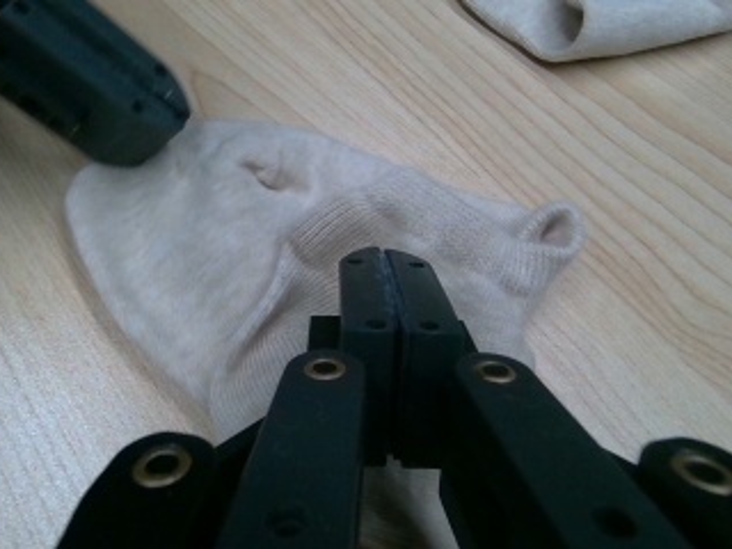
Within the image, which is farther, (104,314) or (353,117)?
(353,117)

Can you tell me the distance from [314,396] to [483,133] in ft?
0.37

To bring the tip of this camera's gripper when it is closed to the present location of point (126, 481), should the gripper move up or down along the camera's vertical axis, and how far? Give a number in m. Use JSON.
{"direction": "down", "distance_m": 0.017}

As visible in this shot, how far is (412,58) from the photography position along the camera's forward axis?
16.4 centimetres

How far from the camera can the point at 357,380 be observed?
0.07 m

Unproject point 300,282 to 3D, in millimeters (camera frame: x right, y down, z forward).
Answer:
(-13, 2, 100)

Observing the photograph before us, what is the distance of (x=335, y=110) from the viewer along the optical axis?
148mm

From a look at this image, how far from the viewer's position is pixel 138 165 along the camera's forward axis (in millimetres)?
125

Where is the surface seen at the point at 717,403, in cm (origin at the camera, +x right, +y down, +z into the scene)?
(8.0, 3.0, 11.8)

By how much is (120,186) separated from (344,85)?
0.241 ft

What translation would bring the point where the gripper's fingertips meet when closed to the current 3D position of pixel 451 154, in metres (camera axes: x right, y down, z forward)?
(0.022, -0.041, 0.033)

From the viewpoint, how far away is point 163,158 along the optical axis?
128 mm

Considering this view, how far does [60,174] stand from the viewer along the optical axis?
0.12 meters

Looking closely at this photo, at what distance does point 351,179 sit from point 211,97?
0.06m

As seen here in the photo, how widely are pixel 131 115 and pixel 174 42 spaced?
0.198ft

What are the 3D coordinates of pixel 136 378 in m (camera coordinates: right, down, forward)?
(-0.049, 0.022, 0.103)

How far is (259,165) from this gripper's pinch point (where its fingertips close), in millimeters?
49

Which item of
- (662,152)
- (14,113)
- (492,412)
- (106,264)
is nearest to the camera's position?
(492,412)

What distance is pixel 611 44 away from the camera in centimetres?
16.5

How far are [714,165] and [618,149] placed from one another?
3.0 centimetres

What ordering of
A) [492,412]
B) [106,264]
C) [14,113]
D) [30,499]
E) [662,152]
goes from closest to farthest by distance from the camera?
1. [492,412]
2. [30,499]
3. [106,264]
4. [14,113]
5. [662,152]

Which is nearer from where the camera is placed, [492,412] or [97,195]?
[492,412]

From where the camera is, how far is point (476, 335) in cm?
9.8

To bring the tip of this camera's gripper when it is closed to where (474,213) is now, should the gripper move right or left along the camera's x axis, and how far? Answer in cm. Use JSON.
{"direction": "right", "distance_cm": 2.1}

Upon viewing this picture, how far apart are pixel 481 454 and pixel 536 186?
0.10 m

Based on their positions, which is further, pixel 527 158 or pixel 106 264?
pixel 527 158

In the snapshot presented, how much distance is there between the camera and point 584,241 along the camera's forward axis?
0.13 metres
